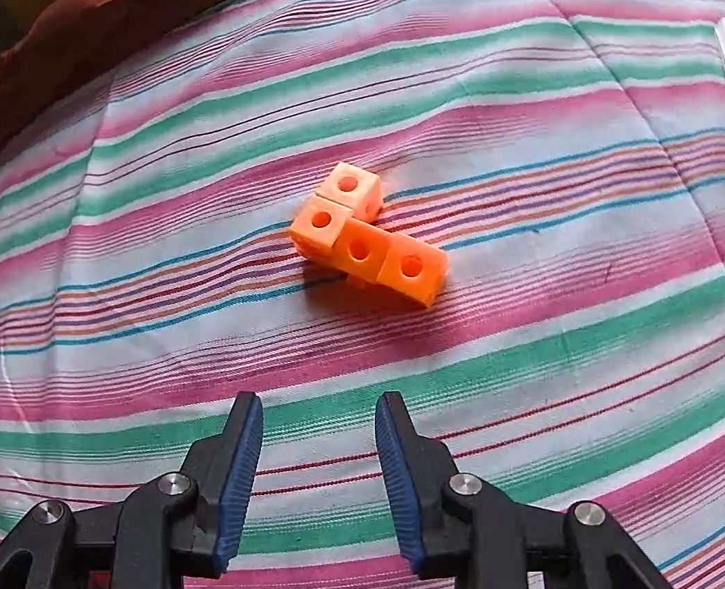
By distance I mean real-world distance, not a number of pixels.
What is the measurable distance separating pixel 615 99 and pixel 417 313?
0.17m

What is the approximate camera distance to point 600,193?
0.17 metres

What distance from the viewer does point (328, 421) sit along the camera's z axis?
0.15 meters

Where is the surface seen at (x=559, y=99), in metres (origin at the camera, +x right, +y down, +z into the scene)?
(0.107, -0.101, 0.191)

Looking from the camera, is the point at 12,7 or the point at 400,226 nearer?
the point at 400,226

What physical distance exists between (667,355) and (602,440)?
4.5cm

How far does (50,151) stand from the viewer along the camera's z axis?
0.24 meters

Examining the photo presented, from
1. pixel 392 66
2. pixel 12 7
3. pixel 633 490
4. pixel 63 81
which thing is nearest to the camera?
pixel 633 490

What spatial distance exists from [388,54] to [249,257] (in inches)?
5.67

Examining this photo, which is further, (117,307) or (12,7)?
(12,7)

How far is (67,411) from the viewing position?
164 millimetres

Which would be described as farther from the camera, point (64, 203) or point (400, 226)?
point (64, 203)

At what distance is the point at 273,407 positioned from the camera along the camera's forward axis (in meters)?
0.16

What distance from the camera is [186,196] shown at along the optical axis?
20.2 centimetres

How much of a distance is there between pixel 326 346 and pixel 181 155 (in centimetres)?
14.0

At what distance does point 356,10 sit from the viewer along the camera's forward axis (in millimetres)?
239

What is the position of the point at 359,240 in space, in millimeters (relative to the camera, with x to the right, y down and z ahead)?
(-1, -20, 156)

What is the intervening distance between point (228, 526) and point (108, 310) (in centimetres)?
15.5

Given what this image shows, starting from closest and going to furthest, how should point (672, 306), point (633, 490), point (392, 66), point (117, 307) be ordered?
point (633, 490) → point (672, 306) → point (117, 307) → point (392, 66)

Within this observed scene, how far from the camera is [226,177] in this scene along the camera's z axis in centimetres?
20.1

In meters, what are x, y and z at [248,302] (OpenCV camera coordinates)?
(-0.048, 0.004, 0.174)

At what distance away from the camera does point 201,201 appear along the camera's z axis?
198mm
